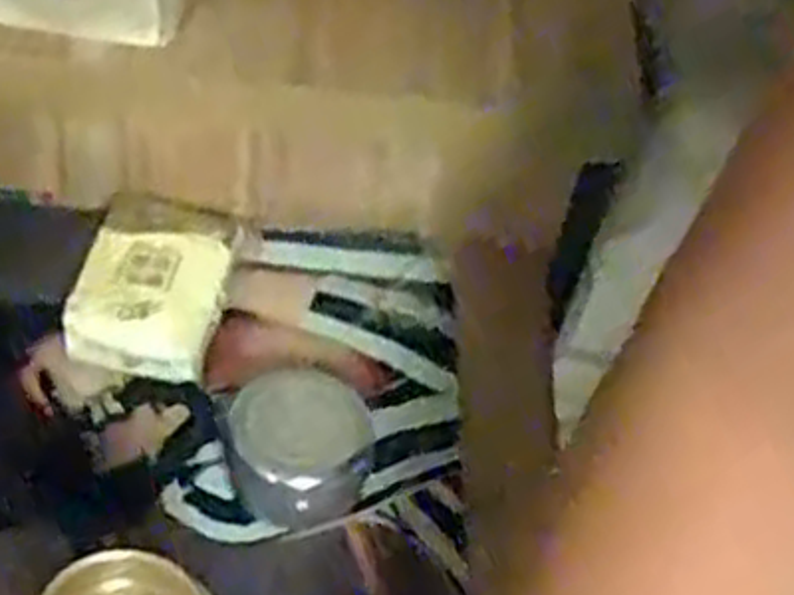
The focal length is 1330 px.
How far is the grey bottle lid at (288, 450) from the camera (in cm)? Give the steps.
Endpoints: (298, 366), (298, 533)
Actual span ≈ 6.3 cm
Span in the image = 533 − 366 = 167 px
Distance = focal length × actual span ÷ span in the image = 1330 × 6.3 ÷ 167 = 50.2 cm
